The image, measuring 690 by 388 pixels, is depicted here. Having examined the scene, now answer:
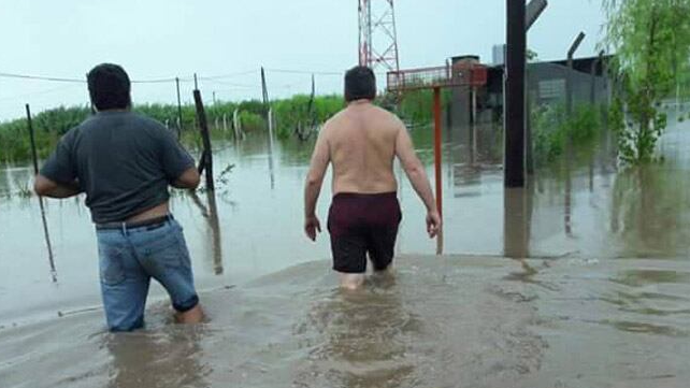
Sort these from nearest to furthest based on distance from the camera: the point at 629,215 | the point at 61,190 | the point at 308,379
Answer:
the point at 308,379
the point at 61,190
the point at 629,215

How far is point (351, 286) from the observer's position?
4431 mm

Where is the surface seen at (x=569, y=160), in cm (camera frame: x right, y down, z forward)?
(427, -63, 1199)

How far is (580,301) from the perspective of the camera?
13.6 feet

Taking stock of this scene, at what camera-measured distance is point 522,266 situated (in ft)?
16.9

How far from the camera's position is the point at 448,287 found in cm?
459

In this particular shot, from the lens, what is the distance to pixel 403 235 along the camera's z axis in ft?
21.8

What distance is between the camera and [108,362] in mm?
3453

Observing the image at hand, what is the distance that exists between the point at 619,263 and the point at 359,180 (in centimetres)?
228

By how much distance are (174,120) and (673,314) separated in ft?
79.1

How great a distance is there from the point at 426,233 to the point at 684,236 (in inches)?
94.2

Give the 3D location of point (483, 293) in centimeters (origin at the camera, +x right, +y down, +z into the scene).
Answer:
(97, 71, 440)

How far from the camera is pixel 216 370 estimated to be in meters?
3.29

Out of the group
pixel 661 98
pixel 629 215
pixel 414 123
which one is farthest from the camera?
pixel 414 123

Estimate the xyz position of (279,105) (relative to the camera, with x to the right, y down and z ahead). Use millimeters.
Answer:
(-3282, -4439, 31003)

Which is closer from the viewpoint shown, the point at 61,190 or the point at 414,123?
the point at 61,190

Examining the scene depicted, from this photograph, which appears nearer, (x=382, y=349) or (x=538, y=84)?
(x=382, y=349)

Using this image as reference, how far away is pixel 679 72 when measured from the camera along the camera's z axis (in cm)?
1116

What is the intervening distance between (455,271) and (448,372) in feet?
6.59

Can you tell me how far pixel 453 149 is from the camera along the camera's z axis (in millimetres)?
16127

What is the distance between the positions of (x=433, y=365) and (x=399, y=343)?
0.38 meters

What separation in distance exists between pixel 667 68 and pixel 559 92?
777 centimetres

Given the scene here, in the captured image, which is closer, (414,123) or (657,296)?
(657,296)
